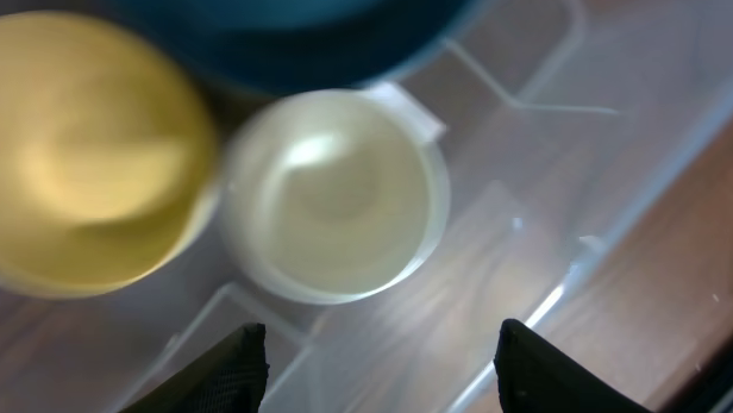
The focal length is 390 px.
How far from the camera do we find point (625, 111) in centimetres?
25.6

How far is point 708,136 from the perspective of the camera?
26.4cm

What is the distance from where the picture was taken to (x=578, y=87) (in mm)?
250

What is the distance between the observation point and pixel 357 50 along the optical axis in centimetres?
19.4

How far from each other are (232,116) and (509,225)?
0.632 ft

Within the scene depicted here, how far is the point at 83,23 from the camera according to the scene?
0.156 meters

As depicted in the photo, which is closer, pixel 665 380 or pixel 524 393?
pixel 524 393

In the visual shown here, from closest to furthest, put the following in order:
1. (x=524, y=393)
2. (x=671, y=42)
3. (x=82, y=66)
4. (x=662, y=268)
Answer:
(x=524, y=393) < (x=82, y=66) < (x=671, y=42) < (x=662, y=268)

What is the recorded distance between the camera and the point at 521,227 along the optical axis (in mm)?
263

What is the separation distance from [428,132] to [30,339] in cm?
28.6

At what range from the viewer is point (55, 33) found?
162mm

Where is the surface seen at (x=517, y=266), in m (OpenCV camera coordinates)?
(0.105, 0.041, 0.267)

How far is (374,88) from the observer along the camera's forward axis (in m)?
0.238

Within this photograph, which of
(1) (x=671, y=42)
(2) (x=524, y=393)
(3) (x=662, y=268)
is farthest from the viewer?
(3) (x=662, y=268)

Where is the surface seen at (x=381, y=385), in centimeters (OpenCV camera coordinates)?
(1.1, 12.6, 27.3)

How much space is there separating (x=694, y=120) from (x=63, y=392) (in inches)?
18.20

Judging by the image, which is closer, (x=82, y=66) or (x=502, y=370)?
(x=502, y=370)

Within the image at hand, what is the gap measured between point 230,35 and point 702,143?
1.034 ft

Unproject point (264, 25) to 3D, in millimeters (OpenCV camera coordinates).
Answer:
(-53, -94, 199)

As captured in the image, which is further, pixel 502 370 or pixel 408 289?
pixel 408 289

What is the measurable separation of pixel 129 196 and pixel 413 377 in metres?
0.217

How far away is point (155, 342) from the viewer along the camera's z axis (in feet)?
0.832

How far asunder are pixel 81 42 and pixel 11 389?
0.232m
